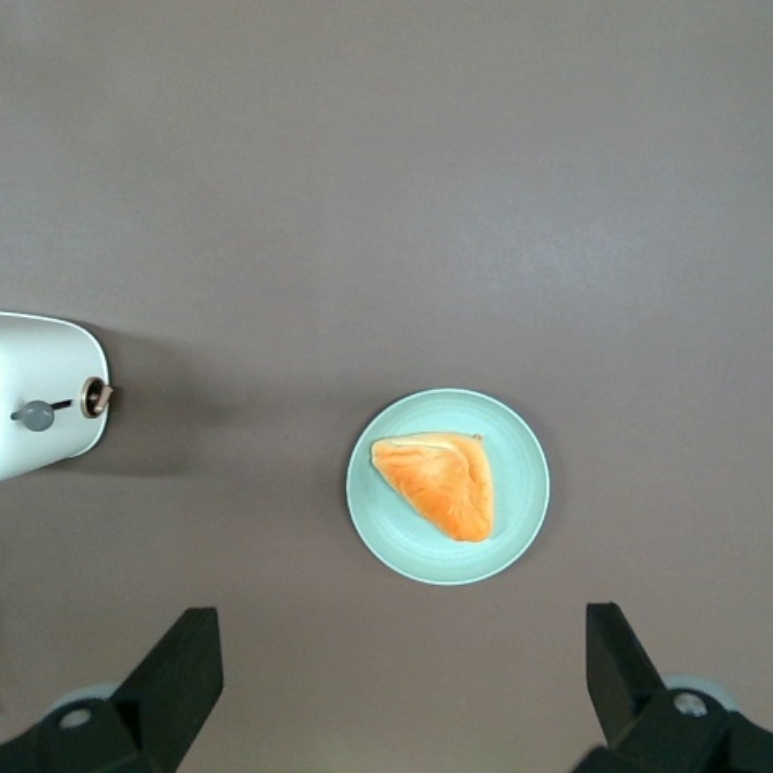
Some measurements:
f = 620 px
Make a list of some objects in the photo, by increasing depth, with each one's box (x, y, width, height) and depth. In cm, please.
1. orange pastry: [372, 433, 122, 110]; 58.8 cm
2. light green plate: [346, 388, 203, 197]; 62.7 cm

